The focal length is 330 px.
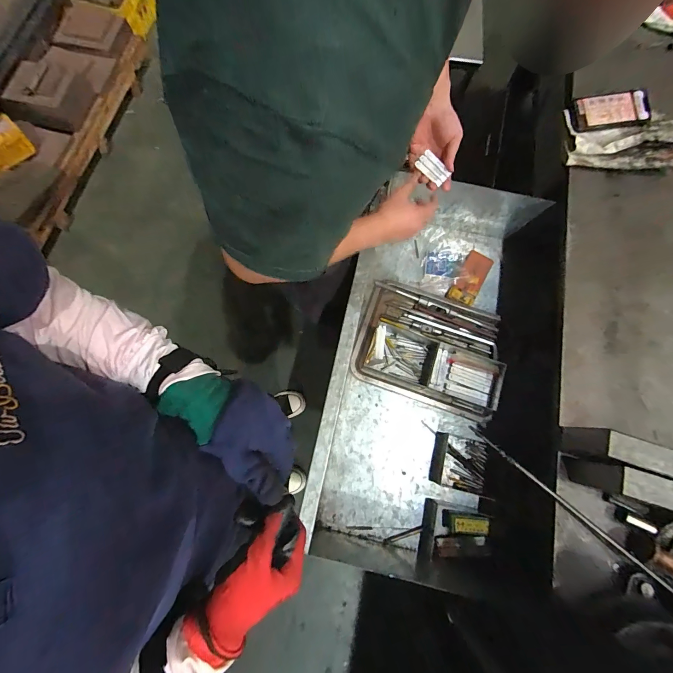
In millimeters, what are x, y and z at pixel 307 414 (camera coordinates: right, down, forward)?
(-110, 292, 1244)

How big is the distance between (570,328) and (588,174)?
33.5cm

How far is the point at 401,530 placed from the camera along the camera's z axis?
0.687 m

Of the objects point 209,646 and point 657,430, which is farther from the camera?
point 657,430

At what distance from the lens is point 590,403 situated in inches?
21.78

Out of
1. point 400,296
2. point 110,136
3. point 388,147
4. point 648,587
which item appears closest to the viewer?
point 388,147

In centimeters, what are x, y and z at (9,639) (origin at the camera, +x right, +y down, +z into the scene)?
(-15.6, 14.5, 15.9)

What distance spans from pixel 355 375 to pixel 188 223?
3.514ft

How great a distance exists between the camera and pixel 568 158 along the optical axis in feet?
2.228

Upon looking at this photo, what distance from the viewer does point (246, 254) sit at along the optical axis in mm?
322

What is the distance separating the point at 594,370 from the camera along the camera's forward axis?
0.576 m

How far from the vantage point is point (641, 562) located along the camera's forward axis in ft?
1.606

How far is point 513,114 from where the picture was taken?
115.2cm

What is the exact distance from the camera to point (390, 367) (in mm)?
768

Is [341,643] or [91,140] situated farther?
[91,140]

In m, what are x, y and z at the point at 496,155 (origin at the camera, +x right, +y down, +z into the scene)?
(0.599, -0.677, 1.244)

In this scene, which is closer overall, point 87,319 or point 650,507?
point 87,319

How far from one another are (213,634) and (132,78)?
202.7 centimetres

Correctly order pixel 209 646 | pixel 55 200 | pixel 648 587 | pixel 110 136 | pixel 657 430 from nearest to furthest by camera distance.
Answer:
1. pixel 209 646
2. pixel 648 587
3. pixel 657 430
4. pixel 55 200
5. pixel 110 136

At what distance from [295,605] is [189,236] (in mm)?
1468

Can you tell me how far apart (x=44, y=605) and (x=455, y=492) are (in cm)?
69.4

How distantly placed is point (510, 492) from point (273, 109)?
0.757 metres

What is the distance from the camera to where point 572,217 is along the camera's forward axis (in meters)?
0.661
